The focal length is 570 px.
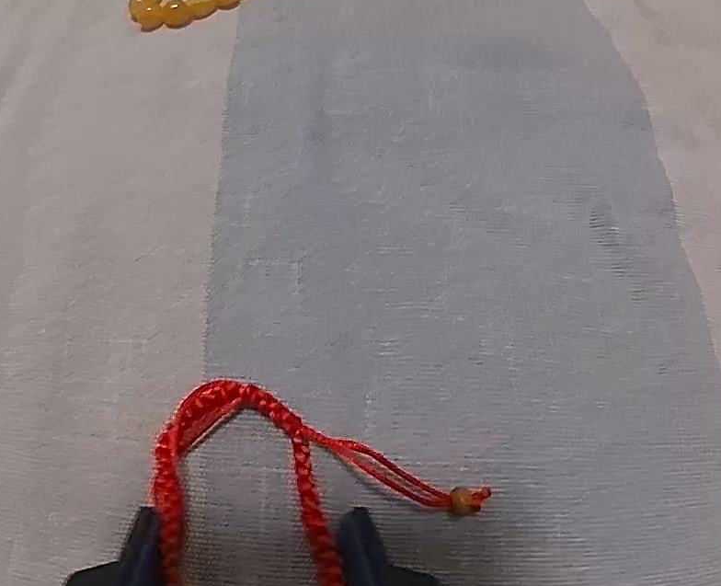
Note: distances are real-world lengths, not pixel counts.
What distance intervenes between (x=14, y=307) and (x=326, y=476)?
3.62 inches

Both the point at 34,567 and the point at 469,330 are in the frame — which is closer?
the point at 34,567

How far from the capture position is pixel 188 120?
0.161m

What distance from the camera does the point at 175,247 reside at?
140 millimetres

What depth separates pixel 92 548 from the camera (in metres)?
0.105

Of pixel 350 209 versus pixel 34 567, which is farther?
pixel 350 209

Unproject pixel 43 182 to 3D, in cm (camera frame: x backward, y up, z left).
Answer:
(-14.7, 3.6, 9.1)

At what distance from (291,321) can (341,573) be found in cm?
5.9

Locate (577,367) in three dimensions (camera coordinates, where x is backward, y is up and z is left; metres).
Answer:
(-0.138, -0.017, -0.057)

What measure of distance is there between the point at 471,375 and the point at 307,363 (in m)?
0.039

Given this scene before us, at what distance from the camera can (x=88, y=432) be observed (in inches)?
4.59

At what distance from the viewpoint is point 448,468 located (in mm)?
123

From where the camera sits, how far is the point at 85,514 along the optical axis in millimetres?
108

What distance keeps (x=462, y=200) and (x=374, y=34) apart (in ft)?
0.248

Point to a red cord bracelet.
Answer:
(244, 524)

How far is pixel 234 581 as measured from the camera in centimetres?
10.6

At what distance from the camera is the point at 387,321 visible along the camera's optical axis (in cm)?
13.7

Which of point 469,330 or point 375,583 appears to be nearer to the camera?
point 375,583
